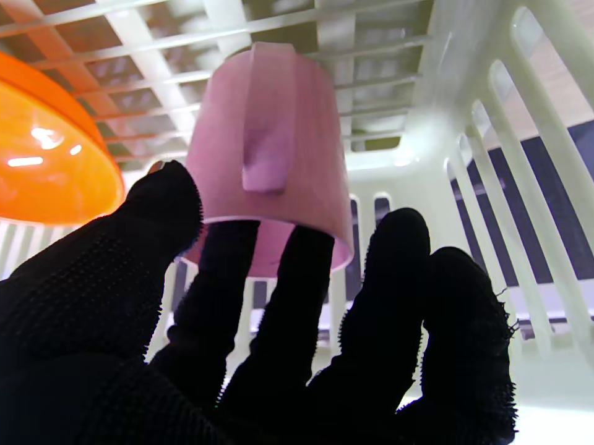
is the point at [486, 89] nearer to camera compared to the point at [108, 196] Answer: Yes
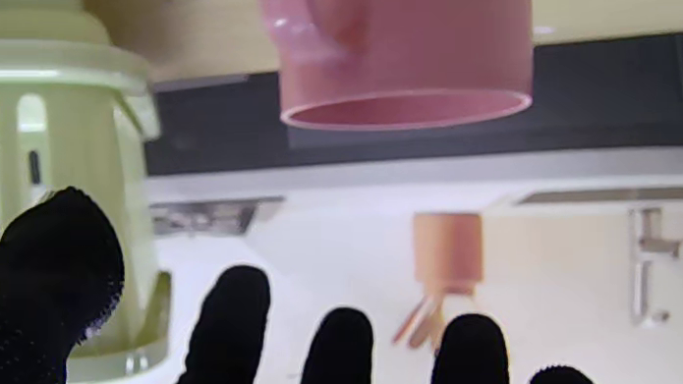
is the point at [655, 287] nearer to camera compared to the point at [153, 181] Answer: Yes
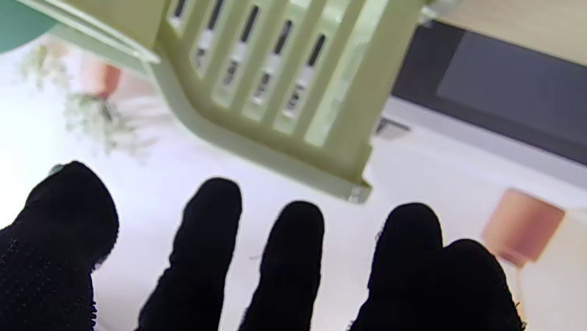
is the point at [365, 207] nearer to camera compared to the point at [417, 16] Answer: No
